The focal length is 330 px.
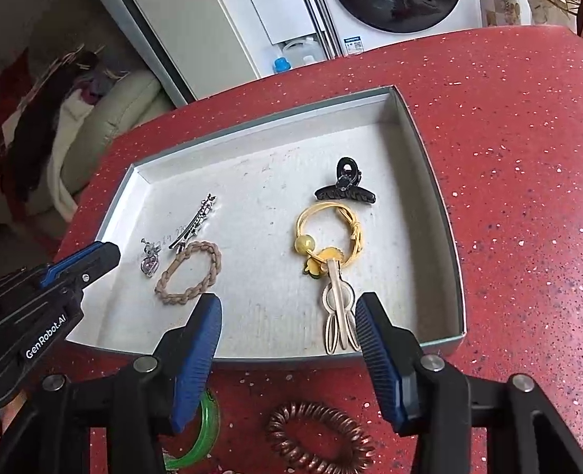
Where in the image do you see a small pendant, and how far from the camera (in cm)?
(149, 261), 26.7 cm

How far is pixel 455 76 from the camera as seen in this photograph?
27.8 cm

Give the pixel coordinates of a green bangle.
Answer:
[203, 433]

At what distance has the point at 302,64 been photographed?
3.647 ft

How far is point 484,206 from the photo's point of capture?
0.194 metres

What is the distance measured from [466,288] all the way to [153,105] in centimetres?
114.3

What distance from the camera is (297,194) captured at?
256mm

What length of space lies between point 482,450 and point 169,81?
48.52 inches

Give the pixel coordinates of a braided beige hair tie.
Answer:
(190,274)

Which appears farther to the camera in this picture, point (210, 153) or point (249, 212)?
point (210, 153)

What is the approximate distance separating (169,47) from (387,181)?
3.279 feet

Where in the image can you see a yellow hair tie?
[327, 237]

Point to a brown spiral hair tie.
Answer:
[321, 440]

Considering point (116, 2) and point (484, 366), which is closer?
point (484, 366)

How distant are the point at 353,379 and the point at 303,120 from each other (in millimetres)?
215

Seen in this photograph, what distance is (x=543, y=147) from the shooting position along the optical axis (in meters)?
0.196

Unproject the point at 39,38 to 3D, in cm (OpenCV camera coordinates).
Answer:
(-130.2, -99.7, 105.4)

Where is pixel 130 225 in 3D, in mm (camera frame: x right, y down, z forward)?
(-170, -11, 316)

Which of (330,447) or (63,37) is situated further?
(63,37)

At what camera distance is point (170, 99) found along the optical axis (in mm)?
1106

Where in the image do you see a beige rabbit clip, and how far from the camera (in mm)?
(339, 316), 182 mm

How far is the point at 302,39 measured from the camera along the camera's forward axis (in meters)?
1.142

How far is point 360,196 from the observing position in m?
0.220
